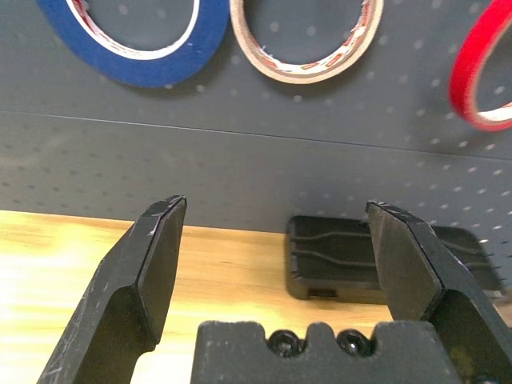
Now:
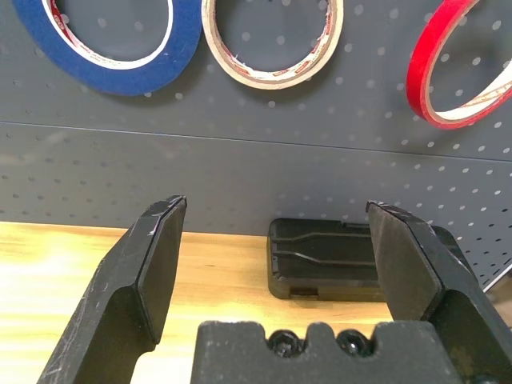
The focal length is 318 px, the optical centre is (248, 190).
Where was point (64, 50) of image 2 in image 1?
[82, 38]
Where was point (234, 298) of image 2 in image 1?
[250, 297]
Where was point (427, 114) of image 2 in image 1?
[470, 114]
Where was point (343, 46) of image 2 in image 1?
[378, 38]
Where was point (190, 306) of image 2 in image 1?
[205, 304]
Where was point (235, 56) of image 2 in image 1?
[262, 47]
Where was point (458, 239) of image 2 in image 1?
[481, 242]
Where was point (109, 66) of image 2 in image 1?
[129, 55]
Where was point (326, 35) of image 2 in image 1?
[362, 26]
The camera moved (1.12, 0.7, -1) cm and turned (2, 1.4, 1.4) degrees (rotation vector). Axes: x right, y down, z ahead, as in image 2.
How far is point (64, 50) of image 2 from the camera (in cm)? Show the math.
In image 1: (82, 38)
Lens distortion: small
With the camera's turn undone = (82, 38) rotated by (-2, -1.4, -1.4) degrees = (71, 54)
Parallax in x = 71 - 64 = 7 px, too small to triangulate
Depth by eye ~ 21.4 cm
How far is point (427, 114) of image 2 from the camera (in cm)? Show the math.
In image 1: (470, 114)
Lens distortion: too large to triangulate
Depth by eye ~ 19.7 cm
